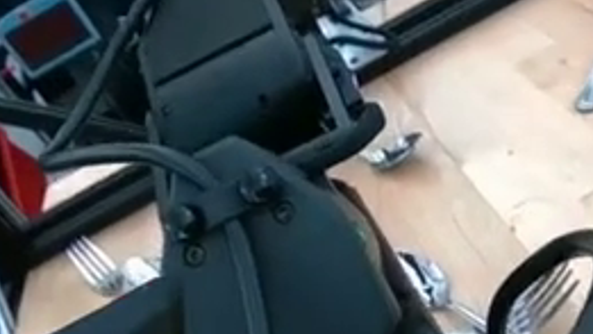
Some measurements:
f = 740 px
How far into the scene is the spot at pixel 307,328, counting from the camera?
198 millimeters.
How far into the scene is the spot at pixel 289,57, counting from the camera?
245 millimeters.
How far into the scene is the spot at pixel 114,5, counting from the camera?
2708 millimeters.
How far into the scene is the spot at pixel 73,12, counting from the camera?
2594 millimeters.
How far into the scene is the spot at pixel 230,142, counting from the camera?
209 millimeters.
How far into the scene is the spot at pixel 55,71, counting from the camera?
2695 millimeters.
